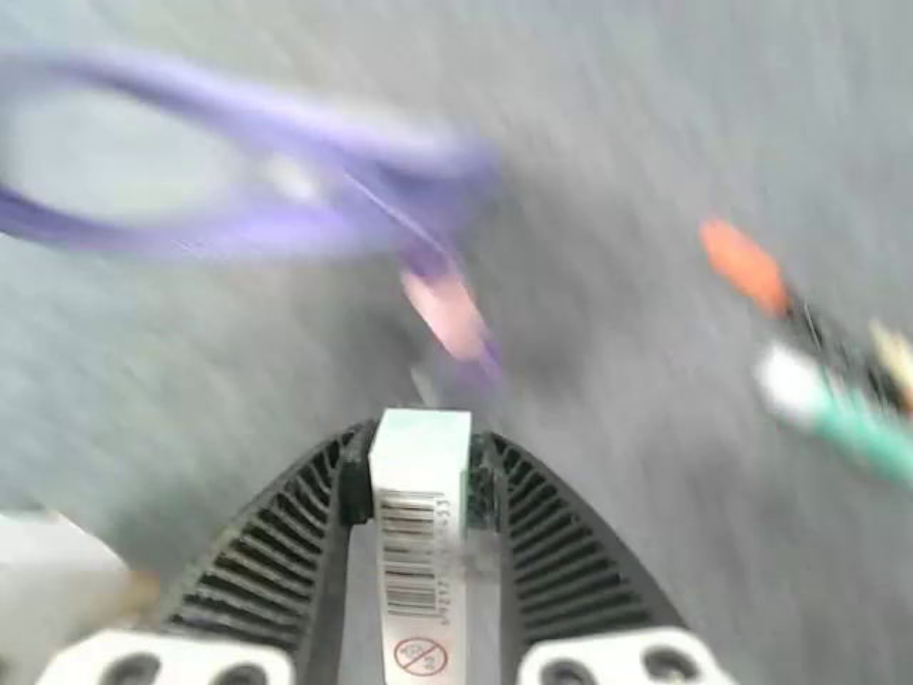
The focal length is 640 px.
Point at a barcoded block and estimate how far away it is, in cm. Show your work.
Pixel: (415, 551)
Edge pixels: (377, 546), (462, 546)
Apparent size = 462 - 377 = 85 px
True size: about 1.6 cm
Distance = focal length * true size / apparent size = 640 * 1.6 / 85 = 12.0 cm
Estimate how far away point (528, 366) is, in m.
0.31
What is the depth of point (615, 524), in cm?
28.8
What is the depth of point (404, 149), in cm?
34.8
